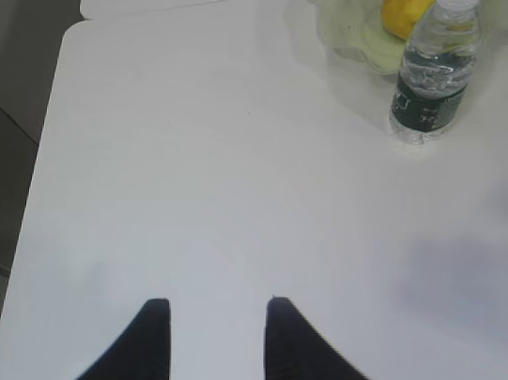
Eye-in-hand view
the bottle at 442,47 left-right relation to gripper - Right.
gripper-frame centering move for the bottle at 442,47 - 0.185m to the right, then 0.060m up.
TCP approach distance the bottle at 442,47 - 0.300m.
